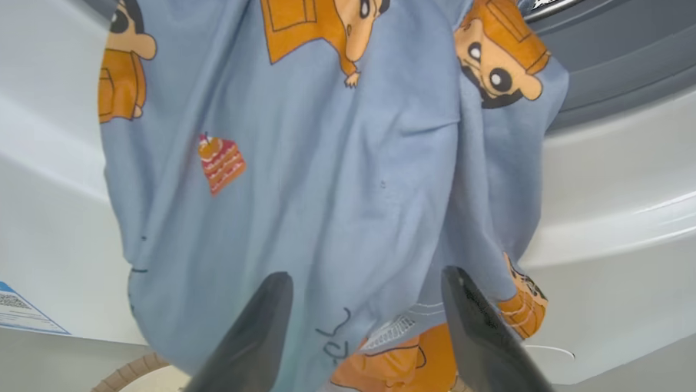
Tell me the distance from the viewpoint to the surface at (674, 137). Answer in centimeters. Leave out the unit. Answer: 15.2
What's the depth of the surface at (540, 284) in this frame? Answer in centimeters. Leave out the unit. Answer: 22.4
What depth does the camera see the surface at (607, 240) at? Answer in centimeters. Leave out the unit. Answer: 19.5
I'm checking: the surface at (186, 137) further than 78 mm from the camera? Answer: yes
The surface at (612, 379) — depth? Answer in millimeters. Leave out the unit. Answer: 435
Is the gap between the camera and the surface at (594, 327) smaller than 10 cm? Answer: no
